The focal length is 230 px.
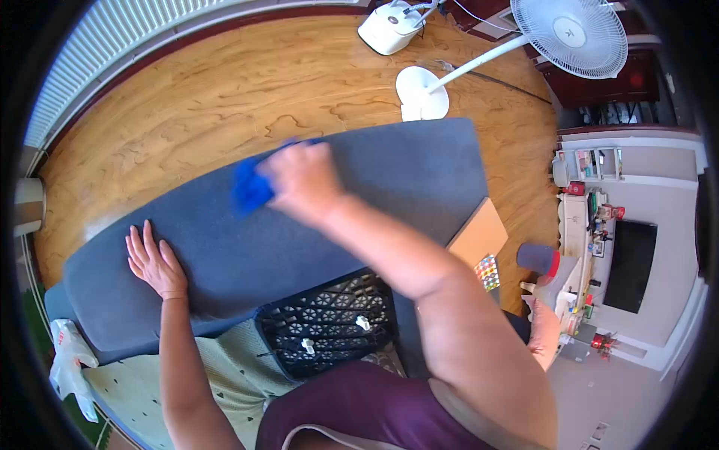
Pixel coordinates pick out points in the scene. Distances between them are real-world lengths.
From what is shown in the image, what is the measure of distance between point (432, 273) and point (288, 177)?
9.35 inches

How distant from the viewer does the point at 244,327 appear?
513mm

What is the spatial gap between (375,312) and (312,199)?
1.508 feet

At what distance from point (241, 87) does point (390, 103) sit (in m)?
0.77

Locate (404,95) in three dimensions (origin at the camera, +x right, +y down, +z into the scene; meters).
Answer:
(0.226, -0.748, 1.130)

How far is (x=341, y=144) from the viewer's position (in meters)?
0.38

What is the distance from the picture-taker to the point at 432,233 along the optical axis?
0.45 m

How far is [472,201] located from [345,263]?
32.4cm

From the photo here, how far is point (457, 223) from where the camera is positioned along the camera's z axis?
47.9 centimetres

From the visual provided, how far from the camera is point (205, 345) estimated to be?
0.46 metres

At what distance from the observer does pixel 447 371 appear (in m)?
0.19

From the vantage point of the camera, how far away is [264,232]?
13.33 inches

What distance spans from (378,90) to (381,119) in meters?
0.19

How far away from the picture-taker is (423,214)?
0.45 m

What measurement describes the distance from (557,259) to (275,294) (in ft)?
8.10

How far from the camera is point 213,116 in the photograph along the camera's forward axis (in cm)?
77.4

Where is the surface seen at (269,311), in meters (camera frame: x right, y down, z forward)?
(-0.234, 0.206, 0.506)

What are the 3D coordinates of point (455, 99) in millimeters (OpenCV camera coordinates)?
(623, -887, 1317)
